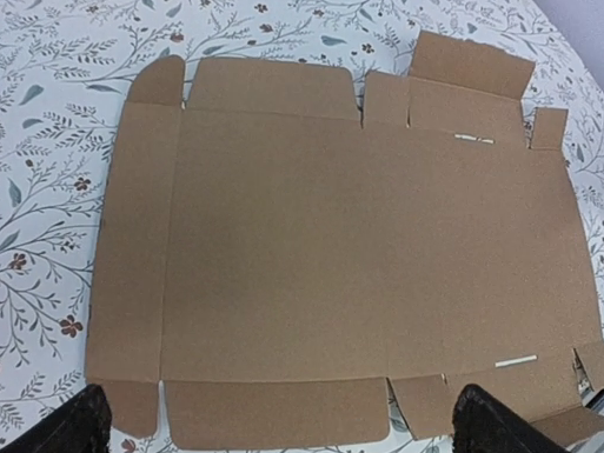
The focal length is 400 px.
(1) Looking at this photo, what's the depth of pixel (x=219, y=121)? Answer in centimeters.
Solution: About 37.1 centimeters.
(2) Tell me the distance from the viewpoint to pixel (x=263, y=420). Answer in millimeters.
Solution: Looks like 266 millimeters.
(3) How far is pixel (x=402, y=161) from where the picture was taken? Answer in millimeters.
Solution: Maybe 401 millimeters.
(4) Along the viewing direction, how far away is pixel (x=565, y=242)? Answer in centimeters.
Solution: Pixel (x=565, y=242) sits about 41.5 centimeters away.
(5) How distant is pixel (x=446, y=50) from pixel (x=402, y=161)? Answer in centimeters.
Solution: My estimate is 14.6 centimeters.
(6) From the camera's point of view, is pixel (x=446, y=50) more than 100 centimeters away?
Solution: No
